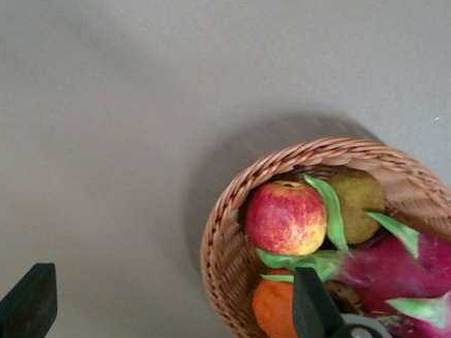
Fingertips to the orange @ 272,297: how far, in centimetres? 24.9 centimetres
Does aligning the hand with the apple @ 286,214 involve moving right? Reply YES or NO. YES
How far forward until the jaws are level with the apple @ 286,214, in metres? 0.182 metres
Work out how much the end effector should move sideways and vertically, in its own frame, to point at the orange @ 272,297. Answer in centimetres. 7.9 centimetres to the right, 10.8 centimetres down
